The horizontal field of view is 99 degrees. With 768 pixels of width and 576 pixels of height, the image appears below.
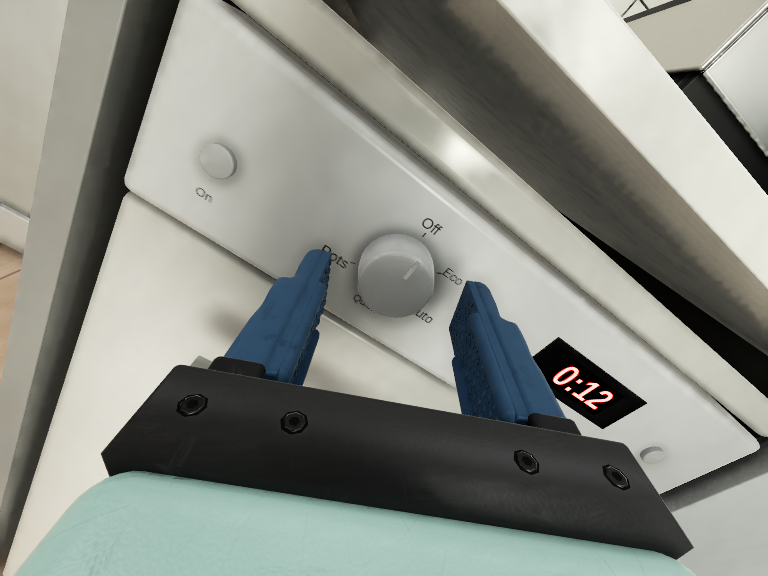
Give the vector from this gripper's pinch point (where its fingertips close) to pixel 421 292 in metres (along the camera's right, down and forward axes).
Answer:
(0.014, 0.000, 0.007)

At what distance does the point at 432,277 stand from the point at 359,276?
0.035m

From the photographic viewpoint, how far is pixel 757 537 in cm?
28.0

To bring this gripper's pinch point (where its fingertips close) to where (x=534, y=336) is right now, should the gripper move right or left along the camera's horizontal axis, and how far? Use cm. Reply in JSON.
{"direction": "right", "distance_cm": 8.6}

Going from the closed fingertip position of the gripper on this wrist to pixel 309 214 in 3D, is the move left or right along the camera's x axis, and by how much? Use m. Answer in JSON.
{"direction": "left", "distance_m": 0.042}

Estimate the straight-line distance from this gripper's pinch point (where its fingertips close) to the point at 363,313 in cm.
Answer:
4.6

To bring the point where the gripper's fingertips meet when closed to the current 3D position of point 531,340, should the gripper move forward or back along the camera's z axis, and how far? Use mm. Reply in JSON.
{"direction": "forward", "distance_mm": 46}

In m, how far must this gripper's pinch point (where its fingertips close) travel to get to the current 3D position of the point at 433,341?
0.064

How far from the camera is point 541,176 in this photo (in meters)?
0.405

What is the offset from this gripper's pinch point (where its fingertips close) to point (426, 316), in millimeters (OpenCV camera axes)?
(21, 15, 40)

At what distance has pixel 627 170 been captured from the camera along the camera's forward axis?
148mm

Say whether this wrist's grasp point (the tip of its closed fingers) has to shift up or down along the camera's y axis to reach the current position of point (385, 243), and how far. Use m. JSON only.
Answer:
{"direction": "up", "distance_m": 0.023}

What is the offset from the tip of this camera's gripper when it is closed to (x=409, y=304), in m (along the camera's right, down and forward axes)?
(0.008, 0.006, 0.011)

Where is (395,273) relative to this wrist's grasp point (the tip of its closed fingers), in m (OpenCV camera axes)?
(0.001, -0.009, 0.002)

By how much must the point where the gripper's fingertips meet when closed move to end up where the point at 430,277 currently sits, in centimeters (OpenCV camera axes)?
(1.8, -0.7, 0.3)

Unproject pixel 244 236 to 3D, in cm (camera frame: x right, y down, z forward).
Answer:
(-7.4, -2.7, 17.4)

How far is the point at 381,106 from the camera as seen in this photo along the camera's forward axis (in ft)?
0.480

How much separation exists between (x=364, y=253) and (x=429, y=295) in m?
0.039

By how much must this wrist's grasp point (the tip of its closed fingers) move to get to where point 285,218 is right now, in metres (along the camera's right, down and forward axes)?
(-0.055, -0.037, 0.014)

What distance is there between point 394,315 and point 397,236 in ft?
0.131
